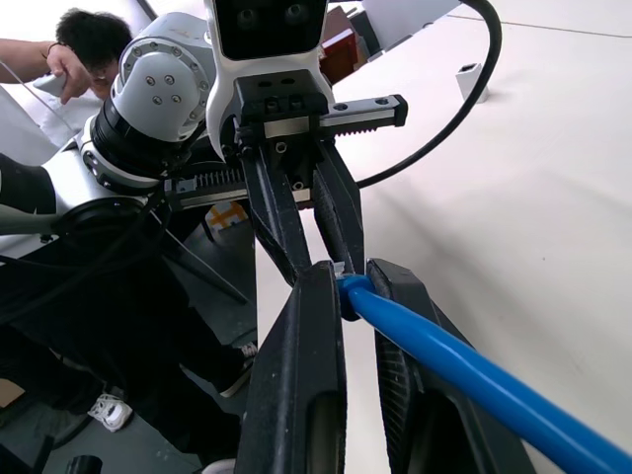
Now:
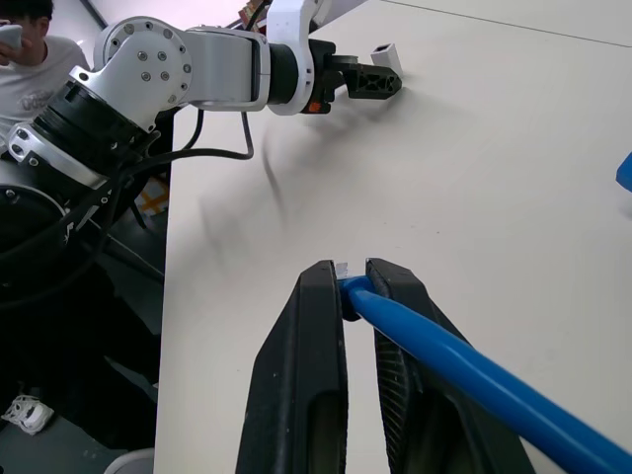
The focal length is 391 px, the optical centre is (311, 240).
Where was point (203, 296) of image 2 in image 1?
hidden
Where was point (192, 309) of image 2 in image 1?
hidden
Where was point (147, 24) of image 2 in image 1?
moved
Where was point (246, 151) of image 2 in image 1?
hidden
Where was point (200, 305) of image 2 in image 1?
hidden
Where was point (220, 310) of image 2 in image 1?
hidden
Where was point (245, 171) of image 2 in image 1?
hidden
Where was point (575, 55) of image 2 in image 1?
out of view
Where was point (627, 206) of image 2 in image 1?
out of view
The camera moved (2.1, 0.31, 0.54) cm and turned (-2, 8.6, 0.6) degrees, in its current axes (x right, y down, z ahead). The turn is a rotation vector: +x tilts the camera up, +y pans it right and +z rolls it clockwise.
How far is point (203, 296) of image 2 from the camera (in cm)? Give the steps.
Same point in image 1: hidden, so can't triangulate
Depth by eye ≈ 28.2 cm
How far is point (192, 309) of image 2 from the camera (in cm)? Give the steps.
Same point in image 1: hidden, so can't triangulate
Depth by eye ≈ 27.7 cm
